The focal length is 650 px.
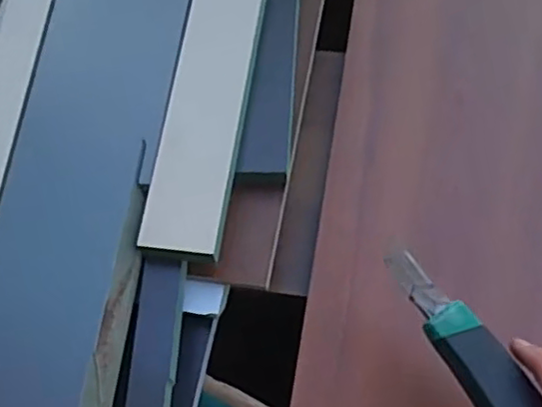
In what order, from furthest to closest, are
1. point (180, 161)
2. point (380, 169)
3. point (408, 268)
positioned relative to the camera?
point (380, 169) → point (180, 161) → point (408, 268)

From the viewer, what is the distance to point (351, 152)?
1.644 ft

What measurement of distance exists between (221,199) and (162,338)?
95mm

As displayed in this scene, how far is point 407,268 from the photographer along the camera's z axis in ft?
1.230

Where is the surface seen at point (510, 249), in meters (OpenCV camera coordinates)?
(0.161, 0.033, 0.454)

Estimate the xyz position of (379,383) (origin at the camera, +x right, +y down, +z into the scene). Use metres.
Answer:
(0.069, 0.116, 0.412)

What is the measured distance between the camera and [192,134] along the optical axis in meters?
0.438

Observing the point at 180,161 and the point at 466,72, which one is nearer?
the point at 180,161

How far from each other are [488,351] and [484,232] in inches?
4.73

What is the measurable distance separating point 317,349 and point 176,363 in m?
0.097

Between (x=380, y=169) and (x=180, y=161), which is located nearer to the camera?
(x=180, y=161)

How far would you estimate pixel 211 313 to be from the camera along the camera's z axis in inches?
16.56

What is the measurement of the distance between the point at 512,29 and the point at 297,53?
0.170 m

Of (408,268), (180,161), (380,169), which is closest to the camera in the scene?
(408,268)

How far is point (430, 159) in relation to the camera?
49.2 centimetres

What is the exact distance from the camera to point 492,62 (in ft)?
1.724

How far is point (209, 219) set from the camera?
409mm

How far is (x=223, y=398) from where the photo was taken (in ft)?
1.396

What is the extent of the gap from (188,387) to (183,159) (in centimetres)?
14.8

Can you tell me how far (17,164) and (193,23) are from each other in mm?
158

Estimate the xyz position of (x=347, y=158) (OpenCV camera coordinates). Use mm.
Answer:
(56, -31, 499)

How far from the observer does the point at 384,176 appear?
1.599ft
